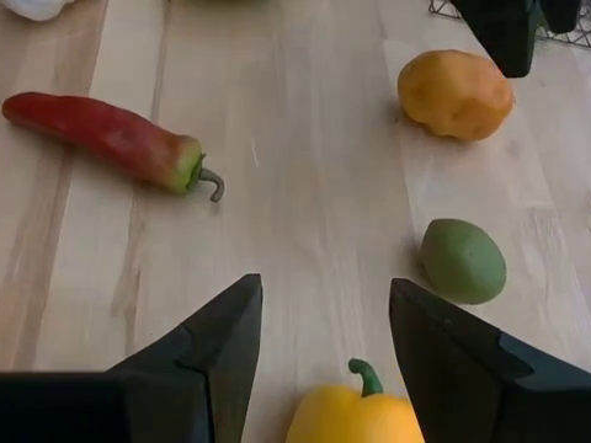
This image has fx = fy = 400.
- What's the z-distance of the spot at (575, 311) from the camera?
- approx. 30.2 centimeters
- How much distance separates the camera from the spot at (463, 112)?
- approx. 30.1 centimeters
- At what distance from the camera does the yellow pepper appear?
- approx. 17.2 centimeters
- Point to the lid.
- I can't find the lid in this picture.
